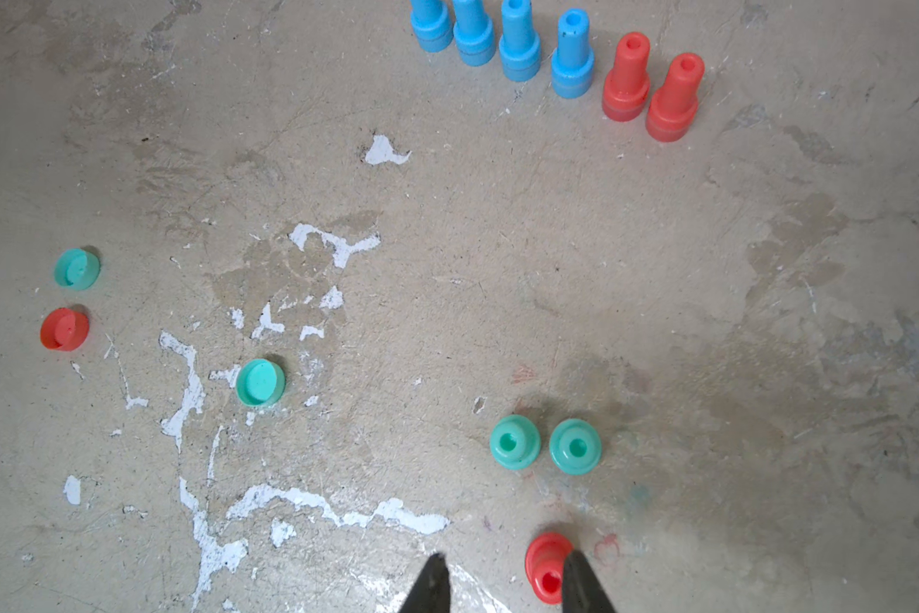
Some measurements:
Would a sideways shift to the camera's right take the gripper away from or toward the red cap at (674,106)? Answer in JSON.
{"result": "toward"}
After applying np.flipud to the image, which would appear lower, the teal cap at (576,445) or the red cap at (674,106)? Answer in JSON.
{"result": "the red cap"}
